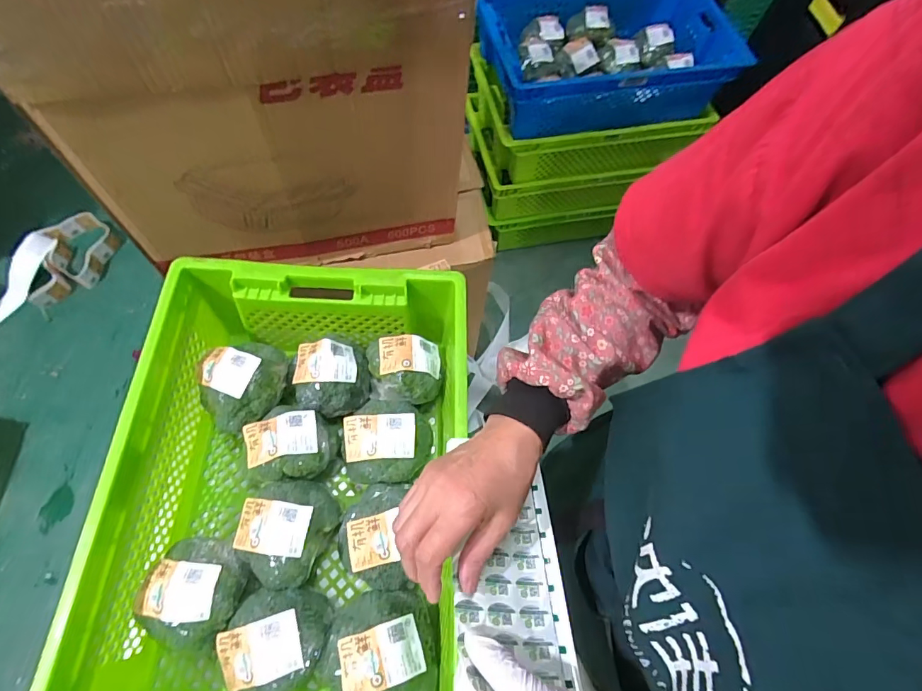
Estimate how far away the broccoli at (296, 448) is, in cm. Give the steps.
Edges: (243, 443), (339, 443)
Actual size ≈ 13.7 cm
Size in the image = 339 - 243 = 96 px
Focal length ≈ 440 px
Distance = focal length · actual size / size in the image = 440 · 13.7 / 96 = 62.8 cm
